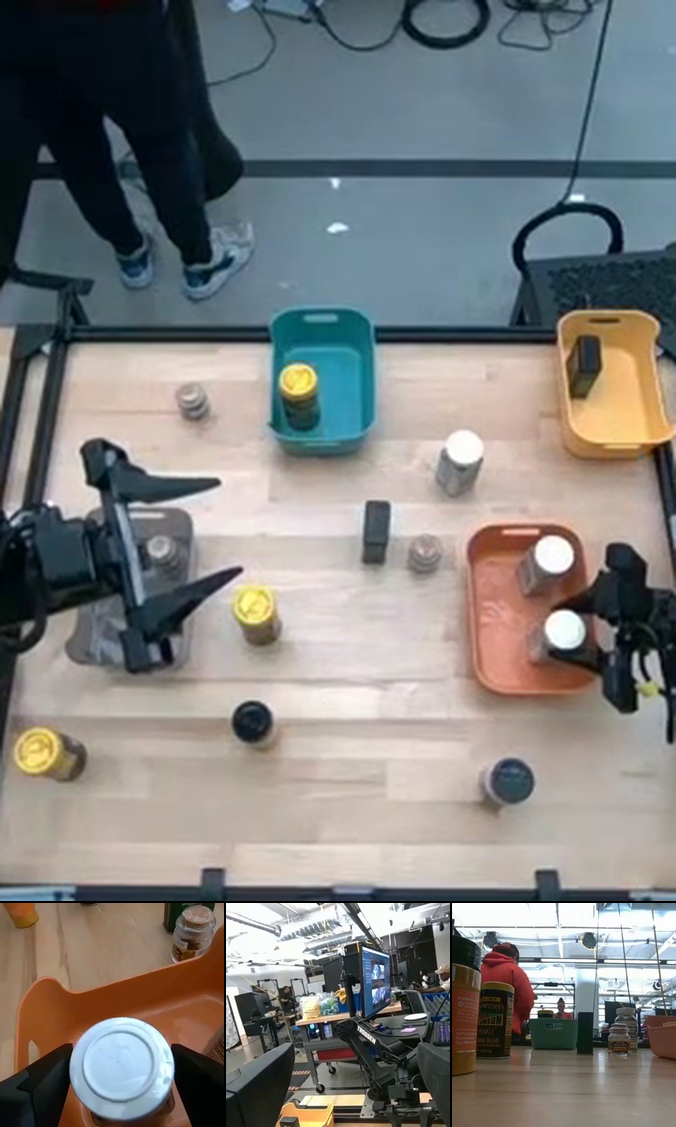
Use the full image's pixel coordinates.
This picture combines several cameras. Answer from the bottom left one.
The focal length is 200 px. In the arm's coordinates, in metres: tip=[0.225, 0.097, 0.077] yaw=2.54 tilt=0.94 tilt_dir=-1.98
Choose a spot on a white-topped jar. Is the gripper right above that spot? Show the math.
White-topped jar: at (121, 1068)
Spot straight below the gripper: (121, 1050)
Error right in the picture ≈ 0.003 m
Error up in the picture ≈ -0.017 m
Picture right, in the arm's axes = (cos(yaw), sin(yaw)) = (cos(2.54), sin(2.54)) = (-0.824, 0.566)
Picture up, in the arm's axes = (-sin(yaw), cos(yaw)) = (-0.566, -0.824)
Move = error right × picture right + error up × picture up = 0.003 × (-0.824, 0.566) + (-0.017) × (-0.566, -0.824) = (0.007, 0.016) m
New position = tip + move = (0.225, 0.097) + (0.007, 0.016) = (0.232, 0.113) m
Distance to move = √(0.007² + 0.016²) = 0.017 m
Lined up (within 0.02 m)? 0.017 < 0.02, so yes
